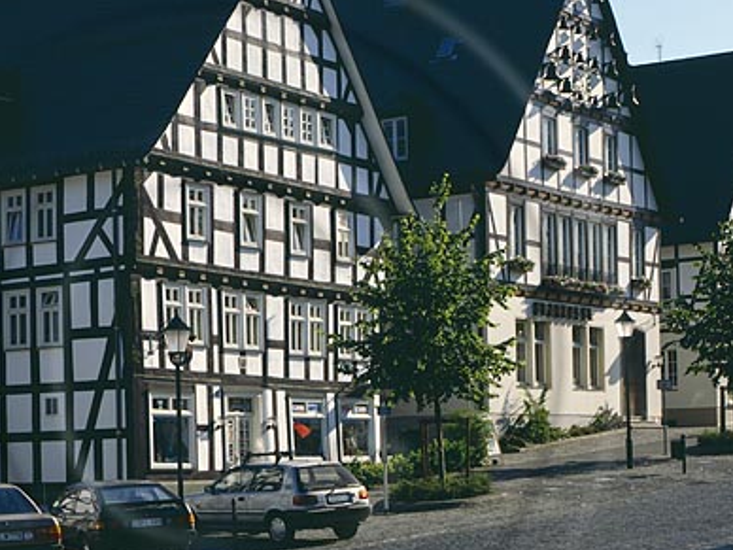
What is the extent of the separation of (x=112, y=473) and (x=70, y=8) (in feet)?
44.7

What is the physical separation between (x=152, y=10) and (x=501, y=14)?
15734mm

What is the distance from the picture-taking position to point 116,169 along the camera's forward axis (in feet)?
134

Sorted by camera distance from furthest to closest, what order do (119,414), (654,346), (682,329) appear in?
(654,346) > (682,329) > (119,414)

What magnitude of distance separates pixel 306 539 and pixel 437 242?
360 inches

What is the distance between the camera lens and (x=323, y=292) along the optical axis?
46020 millimetres

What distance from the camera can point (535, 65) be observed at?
5470 cm

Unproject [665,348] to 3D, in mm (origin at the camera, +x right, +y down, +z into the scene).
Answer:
(8822, 2201, 54635)

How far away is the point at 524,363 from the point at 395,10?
13508 mm

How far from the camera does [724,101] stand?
70.0m

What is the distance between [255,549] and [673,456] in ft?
53.9

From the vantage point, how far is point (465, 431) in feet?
142

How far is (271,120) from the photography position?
44608mm

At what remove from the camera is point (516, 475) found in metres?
42.5

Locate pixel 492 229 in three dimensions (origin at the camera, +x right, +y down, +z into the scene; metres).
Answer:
(3.58, -1.29, 52.64)

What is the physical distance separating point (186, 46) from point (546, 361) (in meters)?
17.8

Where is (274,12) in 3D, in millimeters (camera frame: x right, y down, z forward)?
(-2254, -6413, 44570)

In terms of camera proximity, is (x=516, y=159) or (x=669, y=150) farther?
(x=669, y=150)

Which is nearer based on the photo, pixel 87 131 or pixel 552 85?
pixel 87 131

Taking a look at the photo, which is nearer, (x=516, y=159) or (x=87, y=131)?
(x=87, y=131)

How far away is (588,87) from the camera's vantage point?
2280 inches

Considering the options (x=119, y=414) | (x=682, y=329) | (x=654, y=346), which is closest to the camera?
(x=119, y=414)

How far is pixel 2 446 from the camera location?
41.5m
